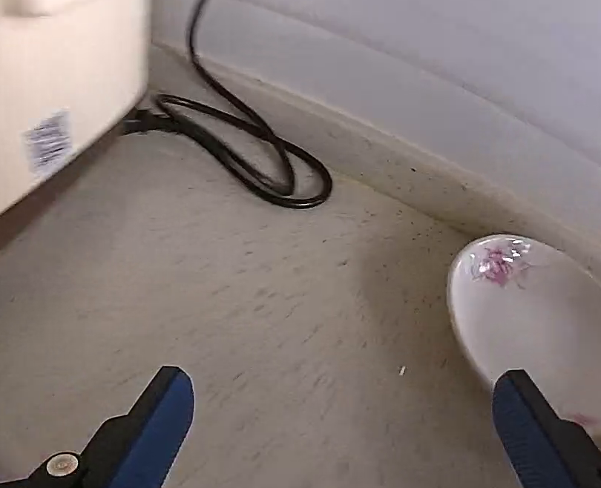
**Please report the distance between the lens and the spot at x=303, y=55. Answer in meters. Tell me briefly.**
Relative to the camera, the spot at x=303, y=55 sits at a depth of 0.256 meters.

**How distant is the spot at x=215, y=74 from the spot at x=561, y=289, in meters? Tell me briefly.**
The spot at x=561, y=289 and the spot at x=215, y=74 are 0.265 meters apart.

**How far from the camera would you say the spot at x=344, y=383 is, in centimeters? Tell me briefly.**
Along the camera's viewing axis, the spot at x=344, y=383 is 20.1 centimeters out.

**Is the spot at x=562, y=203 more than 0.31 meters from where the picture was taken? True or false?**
false

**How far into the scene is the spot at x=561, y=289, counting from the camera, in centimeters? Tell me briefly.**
Along the camera's viewing axis, the spot at x=561, y=289 is 25.9 centimeters out.

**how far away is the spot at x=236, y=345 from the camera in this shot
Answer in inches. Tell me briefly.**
The spot at x=236, y=345 sits 8.0 inches from the camera.

